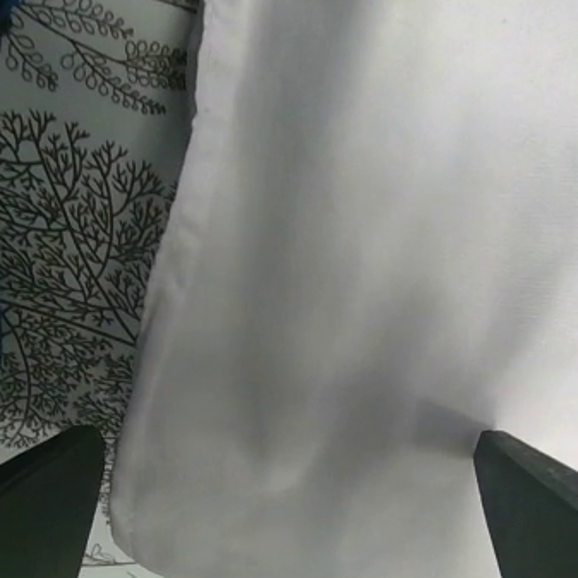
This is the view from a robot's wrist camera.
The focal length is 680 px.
To remove the part of the white fabric at pixel (525, 192) from the shot by discarding one half, left or right, which half goes? Answer in JSON. Answer: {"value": "right"}
Which way should the camera turn, left or right, for the white fabric at pixel (525, 192) to leave the frame before whatever is at the centre of the current view does? Answer in JSON. Answer: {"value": "left"}
